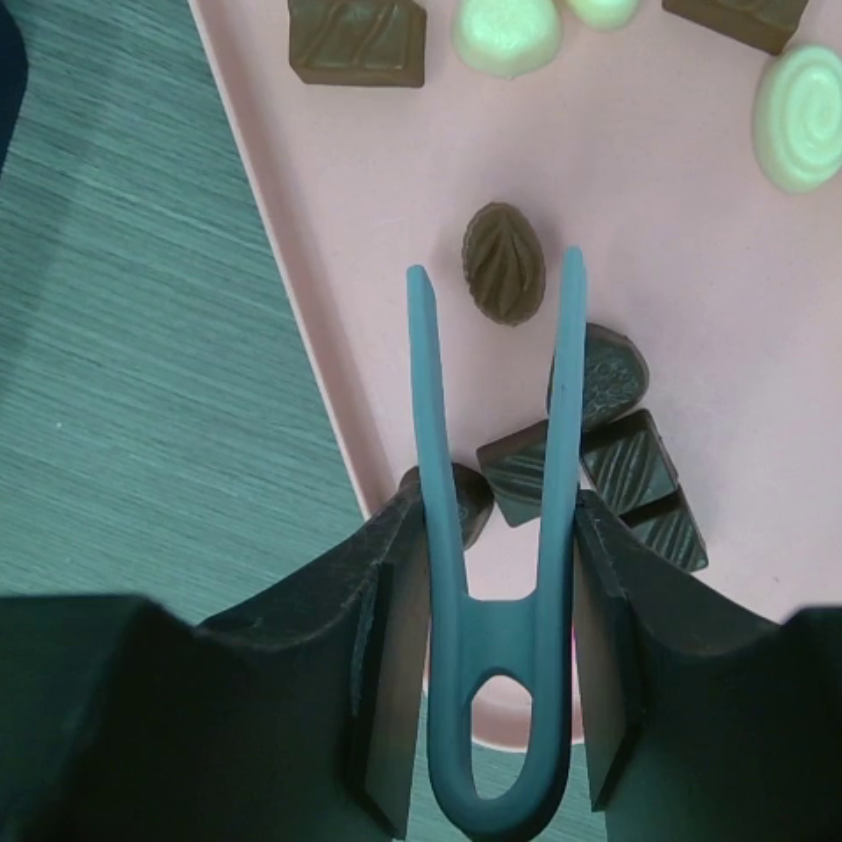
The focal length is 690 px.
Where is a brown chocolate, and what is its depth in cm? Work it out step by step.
Pixel: (346, 42)
Edge pixels: (290, 43), (423, 43)
Size in pixels = 423 - 290 = 133 px
Real size: about 3.5 cm
Distance = focal length * real size / size in pixels = 690 * 3.5 / 133 = 18.2 cm
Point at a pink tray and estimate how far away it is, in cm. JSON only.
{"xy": [837, 492], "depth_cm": 22.3}
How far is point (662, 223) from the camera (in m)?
0.204
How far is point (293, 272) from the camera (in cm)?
20.0
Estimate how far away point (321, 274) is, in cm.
20.7
